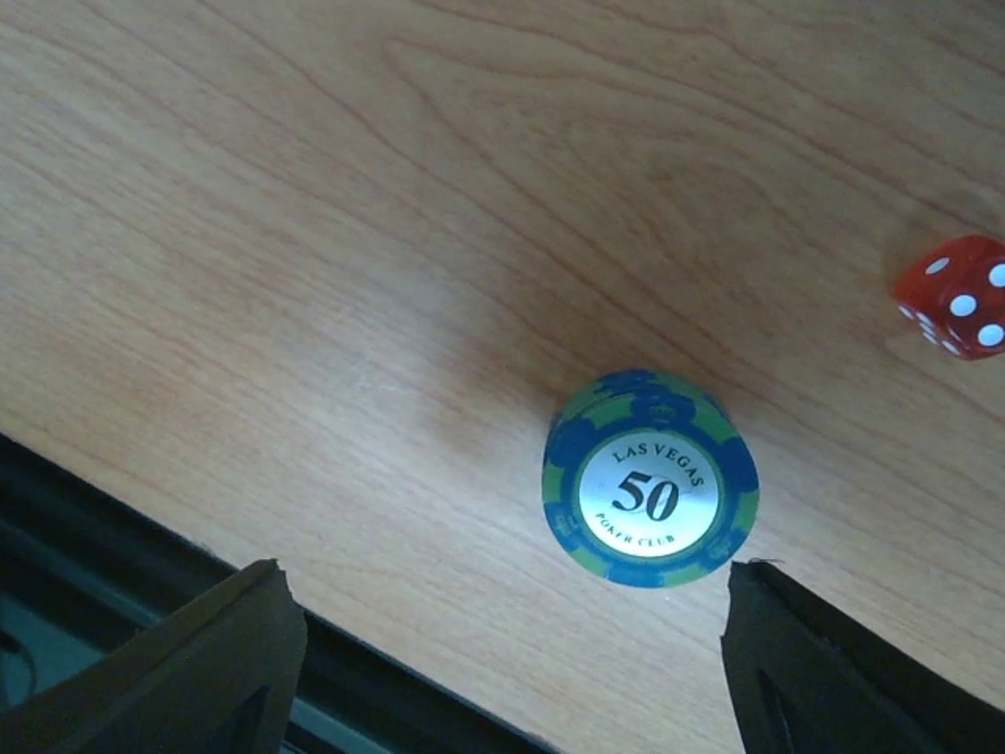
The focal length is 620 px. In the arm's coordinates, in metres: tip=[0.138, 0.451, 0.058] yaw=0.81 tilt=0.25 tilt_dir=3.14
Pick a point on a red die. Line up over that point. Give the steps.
Red die: at (958, 297)
Where the gripper would land: (533, 515)
Gap right in the image ≈ 0.068 m
Gap up in the image ≈ 0.044 m
Image right, in the arm's axes = (cos(yaw), sin(yaw)) = (cos(0.81), sin(0.81)) = (0.689, 0.724)
Image up, in the arm's axes = (-sin(yaw), cos(yaw)) = (-0.724, 0.689)
Move = gap right × image right + gap up × image up = 0.068 × (0.689, 0.724) + 0.044 × (-0.724, 0.689) = (0.015, 0.080) m
Goal = tip + move = (0.138, 0.451) + (0.015, 0.080) = (0.153, 0.531) m
Length of the move = √(0.015² + 0.080²) = 0.081 m
Already lined up (within 0.02 m)? 0.081 ≥ 0.02, so no
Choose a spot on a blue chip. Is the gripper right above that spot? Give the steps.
Blue chip: at (652, 497)
Where the gripper would land: (533, 515)
Gap right in the image ≈ 0.022 m
Gap up in the image ≈ 0.006 m
Image right, in the arm's axes = (cos(yaw), sin(yaw)) = (cos(0.81), sin(0.81)) = (0.689, 0.724)
Image up, in the arm's axes = (-sin(yaw), cos(yaw)) = (-0.724, 0.689)
Move = gap right × image right + gap up × image up = 0.022 × (0.689, 0.724) + 0.006 × (-0.724, 0.689) = (0.011, 0.020) m
Goal = tip + move = (0.138, 0.451) + (0.011, 0.020) = (0.149, 0.471) m
Length of the move = √(0.011² + 0.020²) = 0.023 m
Lined up (within 0.02 m)? 0.023 ≥ 0.02, so no
